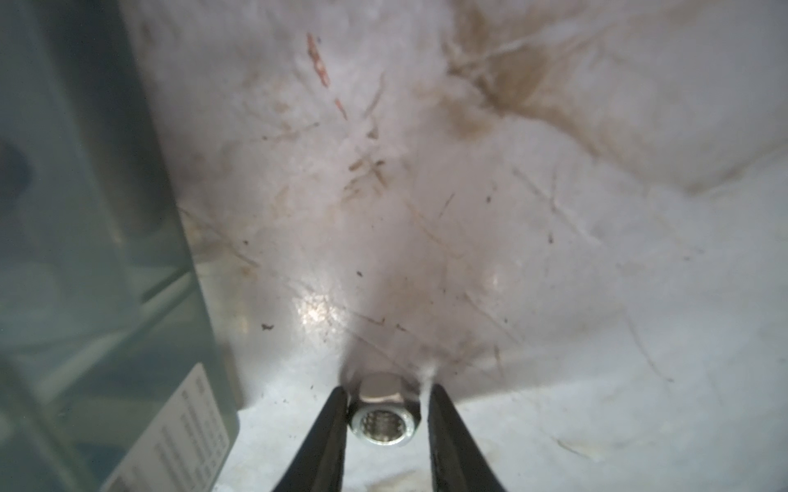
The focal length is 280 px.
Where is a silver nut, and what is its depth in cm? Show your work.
Position in the image: (384, 414)
Endpoints: (384, 373), (384, 445)
Span in pixels = 445 − 373 = 72 px
True span ≈ 2.2 cm
Distance from the camera = focal length × true span ÷ span in pixels = 280 × 2.2 ÷ 72 = 8.6 cm
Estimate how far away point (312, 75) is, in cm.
6.1
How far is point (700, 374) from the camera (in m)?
0.086
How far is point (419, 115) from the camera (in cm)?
6.3
